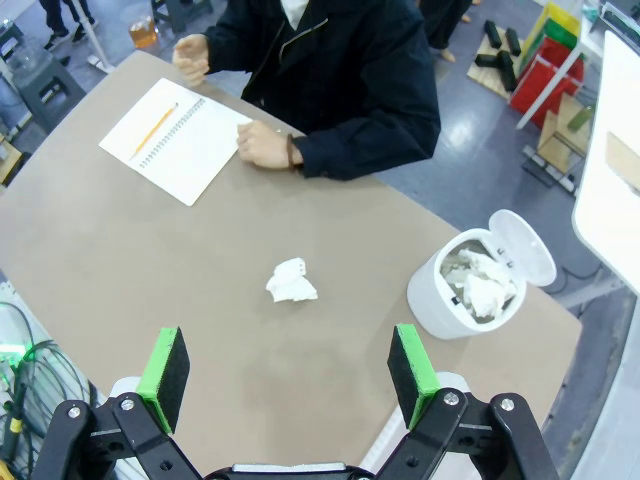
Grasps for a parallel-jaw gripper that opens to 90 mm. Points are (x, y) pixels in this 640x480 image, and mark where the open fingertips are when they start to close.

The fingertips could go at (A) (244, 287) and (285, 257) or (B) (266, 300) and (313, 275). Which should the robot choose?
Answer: B

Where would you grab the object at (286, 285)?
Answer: [[263, 289], [316, 282]]

